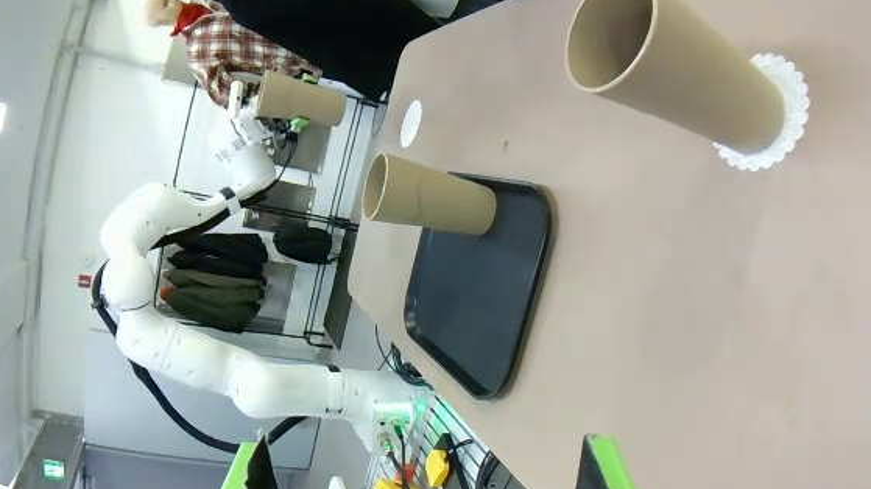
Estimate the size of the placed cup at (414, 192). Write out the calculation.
Physical span ≈ 17.4 cm
Endpoints: (364, 184), (497, 206)
Span in pixels = √((497 - 364)² + (206 - 184)²) = 135 px
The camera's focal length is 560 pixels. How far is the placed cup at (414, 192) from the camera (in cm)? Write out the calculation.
Depth = focal length · physical span / span in pixels = 560 · 17.4 / 135 = 72.2 cm
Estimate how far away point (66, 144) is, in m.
3.727
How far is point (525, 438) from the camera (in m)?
0.588
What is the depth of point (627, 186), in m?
0.500
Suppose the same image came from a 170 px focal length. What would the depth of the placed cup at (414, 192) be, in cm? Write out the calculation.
Depth = focal length · physical span / span in pixels = 170 · 17.4 / 135 = 21.9 cm
